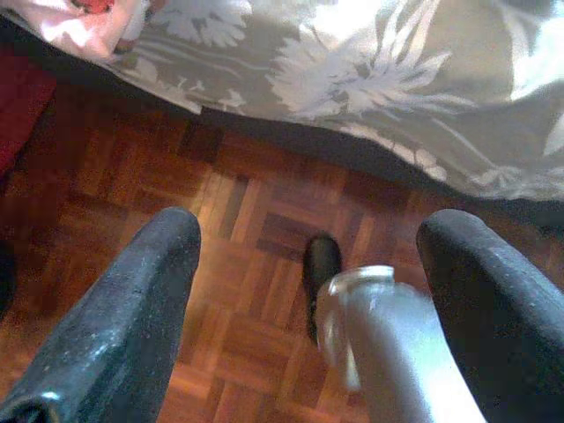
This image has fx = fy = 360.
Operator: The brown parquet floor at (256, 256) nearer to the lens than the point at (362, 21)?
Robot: no
